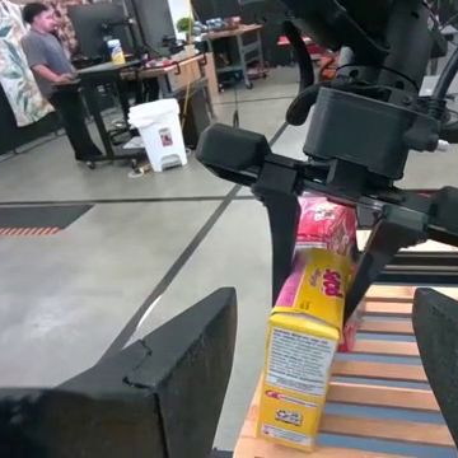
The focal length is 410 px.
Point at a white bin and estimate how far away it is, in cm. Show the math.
Location: (153, 116)
Edge pixels: (150, 102), (167, 167)
Apparent size = sqrt((167 - 150)**2 + (167 - 102)**2) = 67 px
Real size ~ 63.5 cm
Depth = focal length * real size / apparent size = 410 * 63.5 / 67 = 388.6 cm
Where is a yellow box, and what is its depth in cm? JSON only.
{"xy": [305, 318], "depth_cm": 22.7}
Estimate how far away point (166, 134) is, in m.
3.96
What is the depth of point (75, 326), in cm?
213.6
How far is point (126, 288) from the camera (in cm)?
237.7
